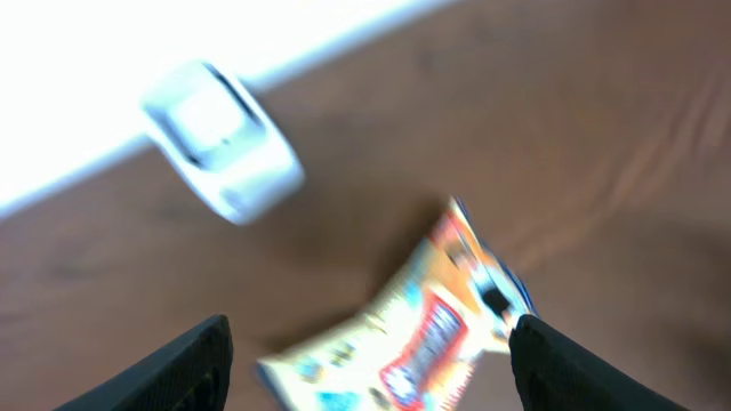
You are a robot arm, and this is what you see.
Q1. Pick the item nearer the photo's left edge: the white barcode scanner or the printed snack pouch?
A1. the white barcode scanner

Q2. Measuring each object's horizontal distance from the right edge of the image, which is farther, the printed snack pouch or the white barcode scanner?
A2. the white barcode scanner

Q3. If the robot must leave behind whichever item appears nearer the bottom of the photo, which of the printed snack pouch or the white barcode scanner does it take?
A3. the white barcode scanner

